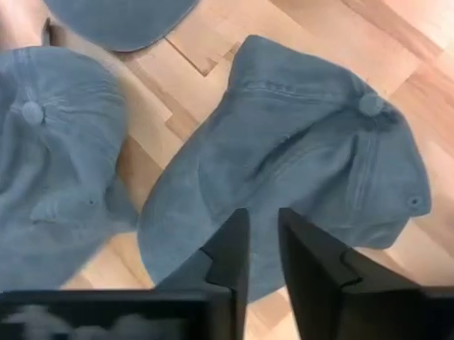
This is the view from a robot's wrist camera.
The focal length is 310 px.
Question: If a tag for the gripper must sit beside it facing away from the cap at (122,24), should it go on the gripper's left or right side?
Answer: Right.

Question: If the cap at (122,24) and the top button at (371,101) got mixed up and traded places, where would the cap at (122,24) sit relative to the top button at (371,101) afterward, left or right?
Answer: Right.

